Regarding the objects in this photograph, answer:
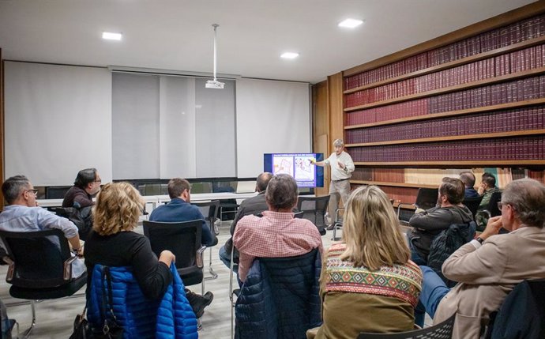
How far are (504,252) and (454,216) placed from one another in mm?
1158

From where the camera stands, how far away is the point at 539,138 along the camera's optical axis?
4.69 metres

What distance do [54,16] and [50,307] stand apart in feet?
11.1

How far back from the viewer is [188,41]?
5840 millimetres

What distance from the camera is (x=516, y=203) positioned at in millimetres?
1694

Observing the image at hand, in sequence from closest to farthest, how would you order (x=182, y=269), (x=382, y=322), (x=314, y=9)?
(x=382, y=322), (x=182, y=269), (x=314, y=9)

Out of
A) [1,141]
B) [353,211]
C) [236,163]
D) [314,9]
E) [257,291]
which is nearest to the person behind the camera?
[353,211]

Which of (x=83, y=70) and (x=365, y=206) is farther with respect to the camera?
(x=83, y=70)

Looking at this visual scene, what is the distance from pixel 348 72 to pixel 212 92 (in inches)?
106

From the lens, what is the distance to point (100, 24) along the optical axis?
508 centimetres

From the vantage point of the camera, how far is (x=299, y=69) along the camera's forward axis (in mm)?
7641

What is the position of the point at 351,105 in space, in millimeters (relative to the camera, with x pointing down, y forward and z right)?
(-1237, 7758, 1519)

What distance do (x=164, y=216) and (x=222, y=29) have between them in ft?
10.6

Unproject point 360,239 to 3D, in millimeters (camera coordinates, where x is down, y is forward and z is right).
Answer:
(258, 1475, 324)

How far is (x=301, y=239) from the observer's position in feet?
6.36

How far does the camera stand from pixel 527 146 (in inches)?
190

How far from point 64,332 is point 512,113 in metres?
5.29

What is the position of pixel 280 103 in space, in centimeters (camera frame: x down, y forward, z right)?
(-141, 853, 18)

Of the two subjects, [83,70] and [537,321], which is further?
[83,70]

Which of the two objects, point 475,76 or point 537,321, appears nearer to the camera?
point 537,321

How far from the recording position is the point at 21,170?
6777 millimetres

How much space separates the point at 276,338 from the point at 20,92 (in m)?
6.75

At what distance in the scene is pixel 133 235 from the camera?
75.0 inches
